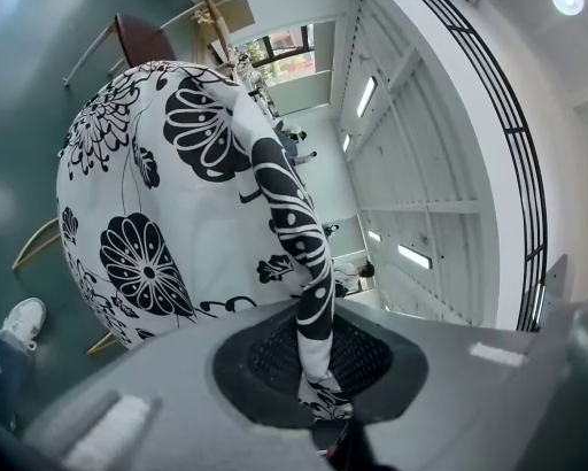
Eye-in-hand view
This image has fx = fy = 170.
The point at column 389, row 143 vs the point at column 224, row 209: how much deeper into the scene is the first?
I'd say 2.66 metres.
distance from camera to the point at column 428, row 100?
About 1.38 metres.
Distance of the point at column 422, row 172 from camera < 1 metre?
No
